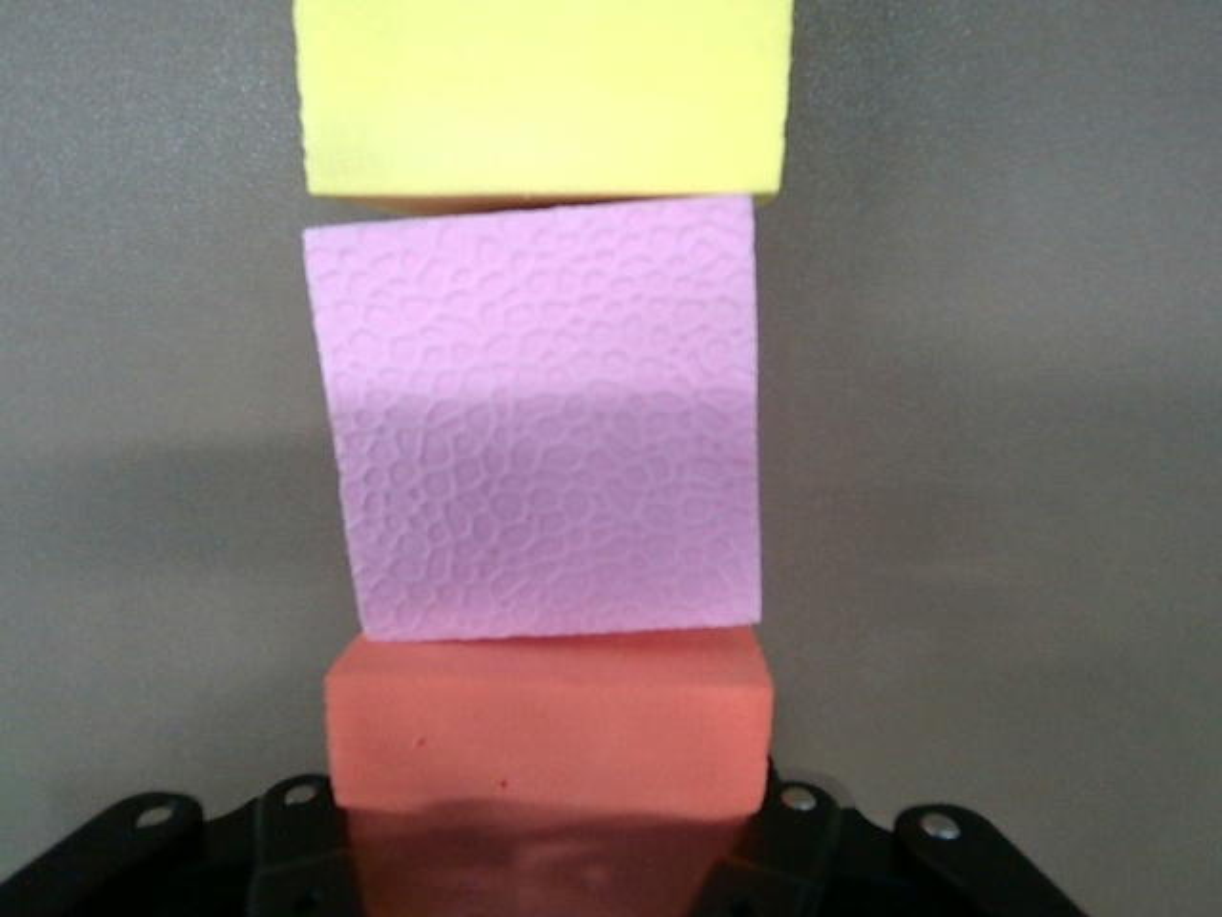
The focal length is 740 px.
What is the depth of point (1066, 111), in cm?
14.3
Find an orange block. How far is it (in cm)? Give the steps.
Pixel: (621, 725)
Edge pixels: (329, 725), (770, 725)
Size in pixels = 770 − 329 = 441 px
Actual size ≈ 6.4 cm
Distance = focal length × actual size / size in pixels = 740 × 6.4 / 441 = 10.7 cm
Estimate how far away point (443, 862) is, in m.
0.112
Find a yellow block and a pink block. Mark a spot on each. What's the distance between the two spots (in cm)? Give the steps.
Yellow block: pixel (548, 100), depth ≈ 9.1 cm
Pink block: pixel (541, 371), depth ≈ 10.0 cm
Gap across the image ≈ 3.2 cm
Depth gap = 10.0 − 9.1 = 0.9 cm
Total distance = √(gap across the image² + depth gap²) = √(3.2² + 0.9²) = 3.3 cm
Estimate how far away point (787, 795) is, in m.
0.114
